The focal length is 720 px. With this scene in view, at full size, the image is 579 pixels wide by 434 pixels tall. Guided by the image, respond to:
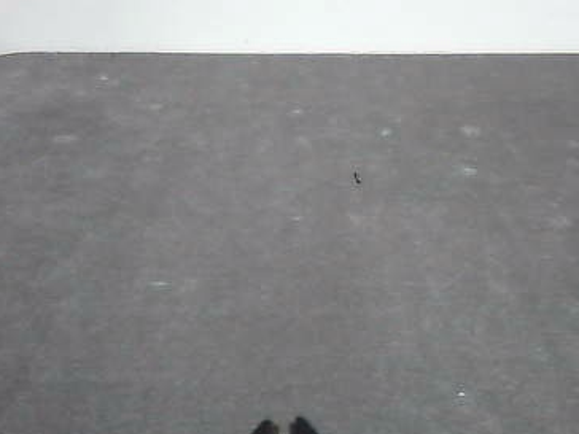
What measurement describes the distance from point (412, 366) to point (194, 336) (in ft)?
0.327

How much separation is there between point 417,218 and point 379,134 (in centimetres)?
13.0

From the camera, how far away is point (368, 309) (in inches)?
13.75

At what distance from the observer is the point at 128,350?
1.049 feet

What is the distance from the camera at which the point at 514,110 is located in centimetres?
59.0

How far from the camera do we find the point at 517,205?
17.53 inches

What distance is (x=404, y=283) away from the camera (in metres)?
0.369

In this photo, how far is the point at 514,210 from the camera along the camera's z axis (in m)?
0.441

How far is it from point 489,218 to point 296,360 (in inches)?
6.86

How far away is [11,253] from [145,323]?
10.3 cm

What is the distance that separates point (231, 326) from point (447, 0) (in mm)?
471

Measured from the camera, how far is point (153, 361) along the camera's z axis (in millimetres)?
313

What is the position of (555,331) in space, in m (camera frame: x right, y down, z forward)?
(0.124, 0.054, 0.336)

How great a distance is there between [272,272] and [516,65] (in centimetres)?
41.7

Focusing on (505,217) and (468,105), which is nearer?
(505,217)

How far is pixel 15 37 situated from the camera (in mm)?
700

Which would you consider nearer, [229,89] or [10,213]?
[10,213]

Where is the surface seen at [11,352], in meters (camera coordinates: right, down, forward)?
(-0.123, 0.060, 0.318)

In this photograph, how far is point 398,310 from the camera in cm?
34.8

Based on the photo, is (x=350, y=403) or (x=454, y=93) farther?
(x=454, y=93)

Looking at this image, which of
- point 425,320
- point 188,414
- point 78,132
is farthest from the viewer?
point 78,132

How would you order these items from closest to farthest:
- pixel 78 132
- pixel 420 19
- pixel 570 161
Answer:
1. pixel 570 161
2. pixel 78 132
3. pixel 420 19

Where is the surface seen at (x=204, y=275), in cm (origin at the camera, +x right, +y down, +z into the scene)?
(-4.4, 3.1, 37.3)
